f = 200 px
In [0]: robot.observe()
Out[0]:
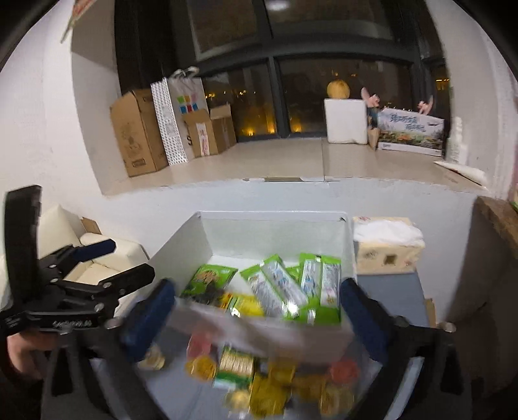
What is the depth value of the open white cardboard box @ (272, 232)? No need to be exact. 36 cm
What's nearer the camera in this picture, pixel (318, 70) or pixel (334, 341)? pixel (334, 341)
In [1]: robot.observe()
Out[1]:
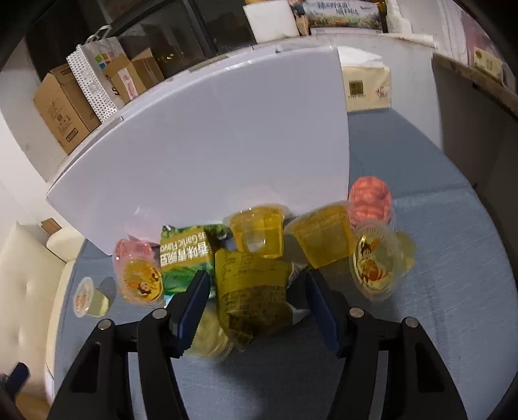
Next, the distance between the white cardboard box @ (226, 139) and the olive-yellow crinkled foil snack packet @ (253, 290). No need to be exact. 8 cm
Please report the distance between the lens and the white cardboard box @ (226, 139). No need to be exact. 10 cm
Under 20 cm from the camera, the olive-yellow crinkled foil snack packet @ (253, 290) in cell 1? yes
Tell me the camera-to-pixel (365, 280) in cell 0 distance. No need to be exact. 32 cm
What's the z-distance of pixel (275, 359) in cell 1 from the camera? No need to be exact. 10 cm
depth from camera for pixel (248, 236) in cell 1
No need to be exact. 13 cm
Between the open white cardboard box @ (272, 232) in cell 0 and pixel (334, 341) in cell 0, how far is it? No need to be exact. 23 cm
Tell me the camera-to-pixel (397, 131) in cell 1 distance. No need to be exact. 20 cm
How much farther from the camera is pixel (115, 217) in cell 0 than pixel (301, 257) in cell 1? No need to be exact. 63 cm
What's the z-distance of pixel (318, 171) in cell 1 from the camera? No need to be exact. 12 cm
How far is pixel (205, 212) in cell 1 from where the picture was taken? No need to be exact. 15 cm
